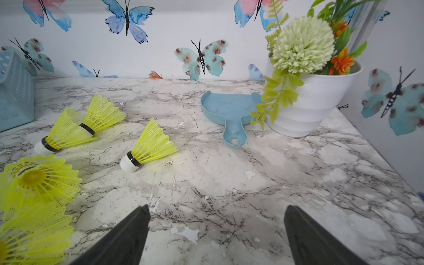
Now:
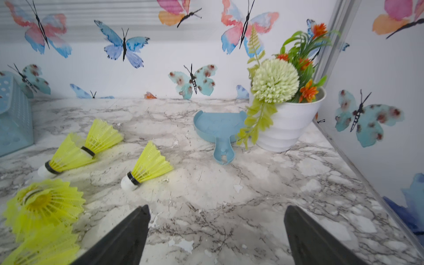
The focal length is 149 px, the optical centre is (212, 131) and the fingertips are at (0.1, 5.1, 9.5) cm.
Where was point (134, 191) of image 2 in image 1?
[135, 172]
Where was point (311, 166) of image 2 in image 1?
[335, 154]
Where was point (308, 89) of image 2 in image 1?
[342, 60]
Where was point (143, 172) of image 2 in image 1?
[144, 152]
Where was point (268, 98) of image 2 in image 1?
[293, 67]
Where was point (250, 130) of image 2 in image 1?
[269, 107]
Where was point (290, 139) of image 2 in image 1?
[312, 121]
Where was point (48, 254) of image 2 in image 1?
[39, 235]
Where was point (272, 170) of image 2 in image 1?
[289, 156]
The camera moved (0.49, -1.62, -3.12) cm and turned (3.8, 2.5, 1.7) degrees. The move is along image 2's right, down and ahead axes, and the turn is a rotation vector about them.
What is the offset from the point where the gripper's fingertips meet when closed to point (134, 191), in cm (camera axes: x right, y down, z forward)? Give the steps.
Match in image 1: (135, 172)
Lens distortion: small
Corrected for the turn = (135, 172) rotated by (-3.8, -2.5, -1.7) degrees = (126, 186)
Shift in x = 126 - 134 = -8 px, too small to triangulate
Depth ~ 24.7 cm
Right of the camera ~ -13.1 cm
Down from the camera ~ 9.3 cm
Offset = (right, down, depth) - fingertips = (-13.1, 9.3, 24.7) - (0.1, 5.1, 9.5) = (-13.2, 4.2, 15.2) cm
Between the fingers? no
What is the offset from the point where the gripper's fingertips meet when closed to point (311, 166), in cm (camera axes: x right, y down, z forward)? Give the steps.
Match in image 1: (335, 154)
Lens distortion: small
Corrected for the turn = (335, 154) rotated by (-3.8, -2.5, -1.7) degrees = (327, 160)
Shift in x = 327 - 311 = 16 px
Pixels from centre = 327 - 212 = 115 px
Depth = (focal length * move right - pixels from centre * move ahead) / shift = (149 * 0.49 - 115 * (-3.12)) / 16 = (73.01 - (-358.8)) / 16 = 431.81 / 16 = 27.0 cm
Right of the camera ~ 17.9 cm
Down from the camera ~ 5.9 cm
Offset = (right, down, depth) - fingertips = (17.9, 5.9, 27.0) - (0.1, 5.1, 9.5) = (17.8, 0.8, 17.5) cm
Between the fingers? no
